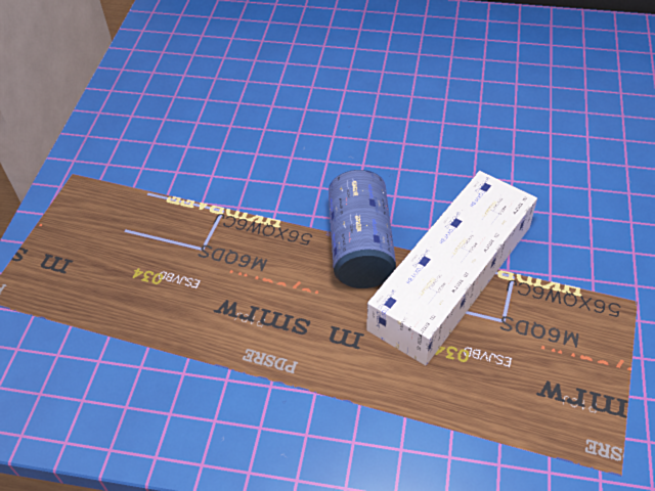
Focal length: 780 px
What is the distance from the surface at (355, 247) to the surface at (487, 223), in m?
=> About 0.15 metres
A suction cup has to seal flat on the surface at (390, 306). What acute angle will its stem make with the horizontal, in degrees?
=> About 90°
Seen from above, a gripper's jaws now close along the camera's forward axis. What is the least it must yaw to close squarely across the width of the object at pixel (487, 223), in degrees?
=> About 53°
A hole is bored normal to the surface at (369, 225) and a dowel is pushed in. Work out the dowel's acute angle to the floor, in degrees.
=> About 76°
